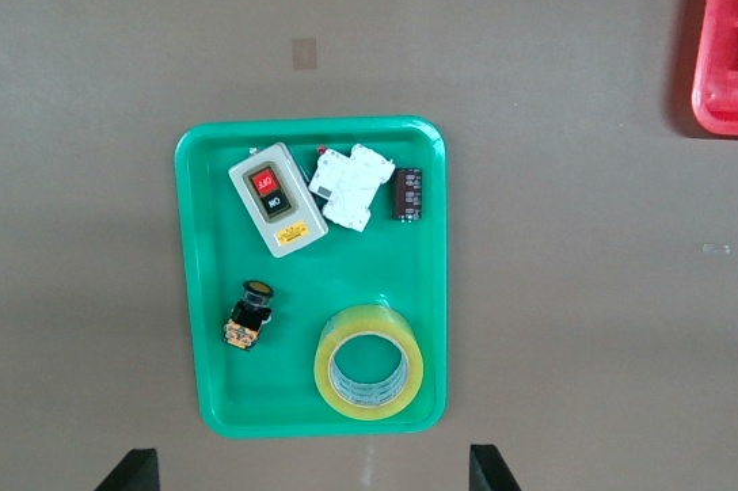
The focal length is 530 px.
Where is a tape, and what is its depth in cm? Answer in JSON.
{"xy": [377, 400], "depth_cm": 54.8}
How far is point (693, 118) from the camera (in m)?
0.527
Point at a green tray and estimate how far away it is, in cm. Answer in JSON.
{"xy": [257, 394], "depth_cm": 58.8}
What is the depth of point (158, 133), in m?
0.528
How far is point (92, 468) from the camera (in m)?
0.607
